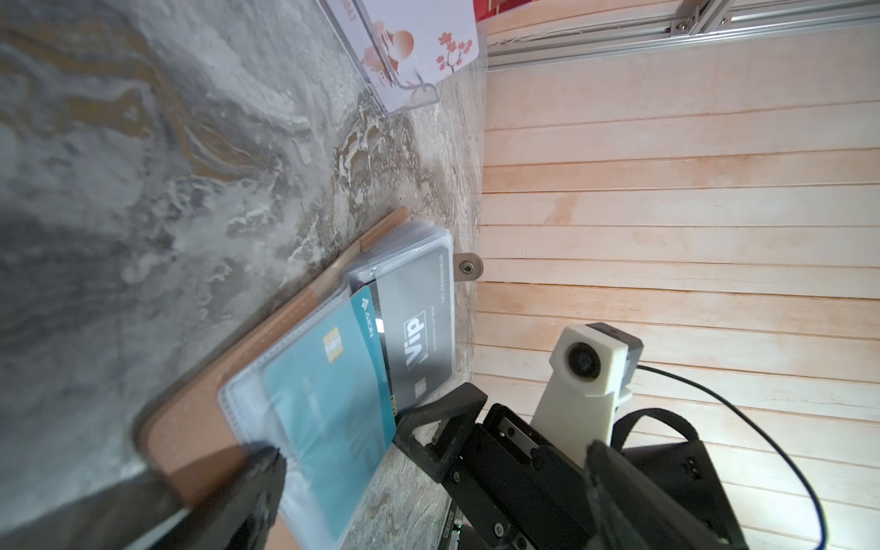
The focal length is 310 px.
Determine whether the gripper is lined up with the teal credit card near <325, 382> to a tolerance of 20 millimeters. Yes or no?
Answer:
no
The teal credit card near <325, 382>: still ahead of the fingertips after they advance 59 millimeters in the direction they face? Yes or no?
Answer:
no
